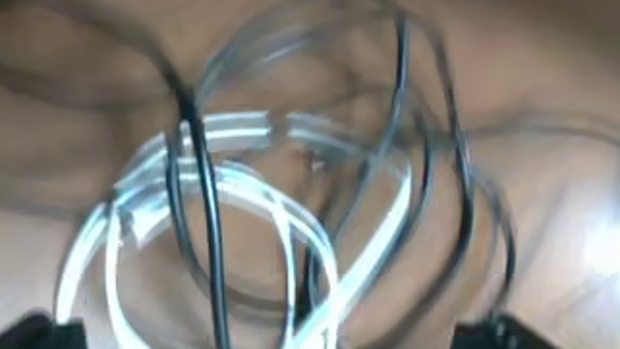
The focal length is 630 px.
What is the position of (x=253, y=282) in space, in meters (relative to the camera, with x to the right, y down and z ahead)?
(-0.024, 0.045, 0.267)

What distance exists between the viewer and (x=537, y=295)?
0.357 m

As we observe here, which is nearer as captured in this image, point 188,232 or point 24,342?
point 24,342

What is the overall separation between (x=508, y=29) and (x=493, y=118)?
58 mm

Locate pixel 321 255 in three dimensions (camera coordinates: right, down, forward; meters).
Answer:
(0.005, 0.036, 0.286)

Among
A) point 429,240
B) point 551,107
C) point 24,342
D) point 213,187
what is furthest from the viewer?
point 551,107

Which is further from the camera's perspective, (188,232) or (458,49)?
(458,49)

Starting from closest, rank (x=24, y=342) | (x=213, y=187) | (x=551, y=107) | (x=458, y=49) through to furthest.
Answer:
(x=24, y=342)
(x=213, y=187)
(x=458, y=49)
(x=551, y=107)

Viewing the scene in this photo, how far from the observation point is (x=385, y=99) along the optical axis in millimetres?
316

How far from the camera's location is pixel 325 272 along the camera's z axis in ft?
0.938

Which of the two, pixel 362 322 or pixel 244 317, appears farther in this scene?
pixel 362 322

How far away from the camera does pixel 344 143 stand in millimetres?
299

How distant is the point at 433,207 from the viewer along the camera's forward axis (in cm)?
32.4

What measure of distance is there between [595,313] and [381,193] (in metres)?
0.168

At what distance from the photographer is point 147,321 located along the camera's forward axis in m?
0.242

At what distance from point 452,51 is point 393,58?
0.143 ft

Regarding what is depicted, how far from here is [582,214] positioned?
0.385 meters

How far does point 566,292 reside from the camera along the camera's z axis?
370mm

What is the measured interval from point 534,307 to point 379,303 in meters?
0.106

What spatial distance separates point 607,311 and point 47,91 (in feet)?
1.102

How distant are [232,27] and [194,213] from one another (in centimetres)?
8.4

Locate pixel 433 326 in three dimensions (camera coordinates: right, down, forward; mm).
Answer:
(59, 74, 316)

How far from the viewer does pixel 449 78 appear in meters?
0.340
